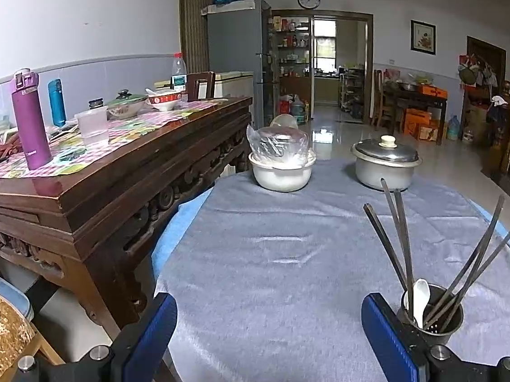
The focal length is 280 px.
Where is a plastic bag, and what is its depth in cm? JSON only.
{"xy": [276, 146], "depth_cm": 66.8}
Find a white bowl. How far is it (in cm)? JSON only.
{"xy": [273, 179], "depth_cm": 70.8}
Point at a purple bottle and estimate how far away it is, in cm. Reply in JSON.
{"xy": [38, 152], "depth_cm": 41.5}
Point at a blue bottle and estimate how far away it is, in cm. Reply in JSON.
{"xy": [55, 87], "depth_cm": 78.4}
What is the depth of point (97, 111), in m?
0.465
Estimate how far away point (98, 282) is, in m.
0.395
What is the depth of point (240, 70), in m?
2.774
